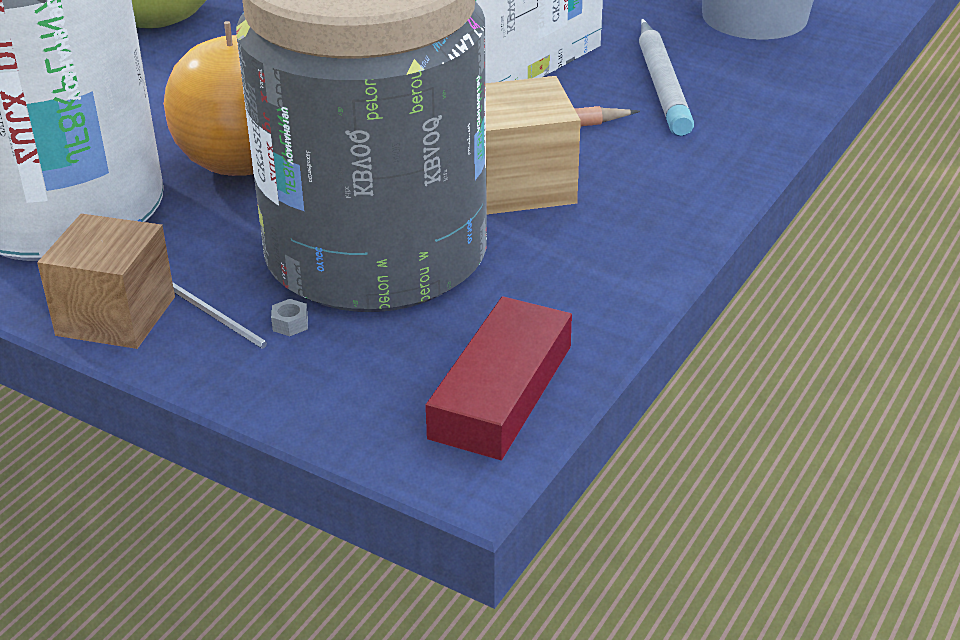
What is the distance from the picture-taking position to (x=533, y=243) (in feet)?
1.84

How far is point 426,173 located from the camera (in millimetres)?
489

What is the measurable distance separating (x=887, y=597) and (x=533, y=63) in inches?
35.67

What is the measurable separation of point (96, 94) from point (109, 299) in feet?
0.27

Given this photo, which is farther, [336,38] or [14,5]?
[14,5]

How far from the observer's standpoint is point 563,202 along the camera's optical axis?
0.58 m

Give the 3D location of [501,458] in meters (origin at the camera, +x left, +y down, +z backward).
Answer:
(-0.007, 0.046, -0.458)

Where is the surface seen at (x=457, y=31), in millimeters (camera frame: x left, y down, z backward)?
(8, -100, -477)

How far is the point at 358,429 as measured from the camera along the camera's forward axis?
1.549ft

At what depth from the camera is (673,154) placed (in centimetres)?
61.7

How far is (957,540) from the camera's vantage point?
144.3 cm

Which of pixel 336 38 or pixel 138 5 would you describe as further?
pixel 138 5

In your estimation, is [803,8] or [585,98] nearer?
[585,98]

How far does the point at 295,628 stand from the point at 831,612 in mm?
529

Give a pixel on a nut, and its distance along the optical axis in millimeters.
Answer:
[289,317], 512 millimeters

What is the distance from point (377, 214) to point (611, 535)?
1012mm

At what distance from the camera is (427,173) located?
48.9cm

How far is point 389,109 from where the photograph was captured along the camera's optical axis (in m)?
0.47
